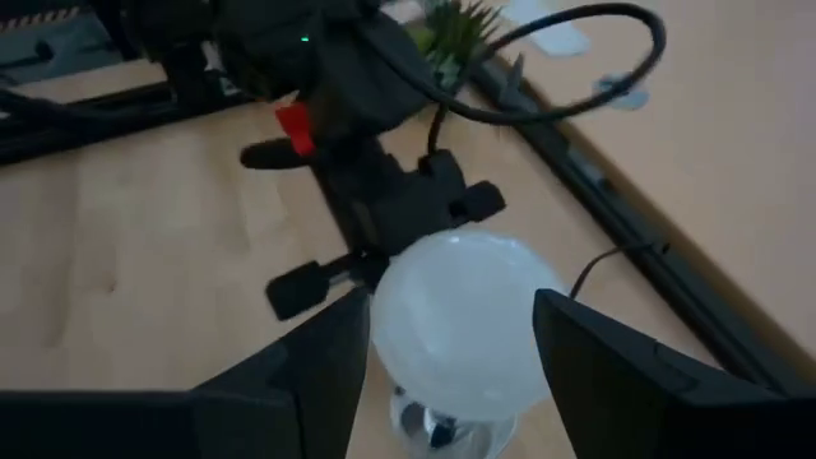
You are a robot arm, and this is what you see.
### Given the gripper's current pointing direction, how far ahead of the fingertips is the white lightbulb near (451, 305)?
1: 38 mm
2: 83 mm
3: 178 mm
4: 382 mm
2

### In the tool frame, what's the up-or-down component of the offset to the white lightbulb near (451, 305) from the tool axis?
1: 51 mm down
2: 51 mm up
1

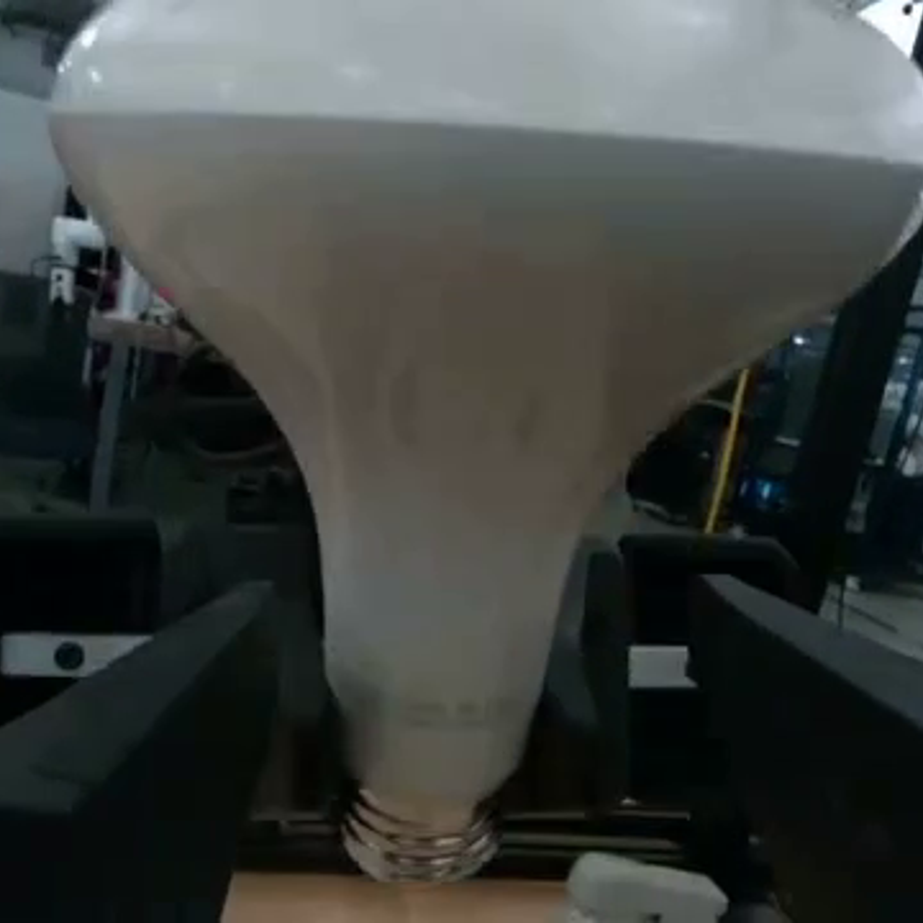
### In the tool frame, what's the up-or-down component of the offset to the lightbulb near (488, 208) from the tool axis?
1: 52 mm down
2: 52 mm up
2

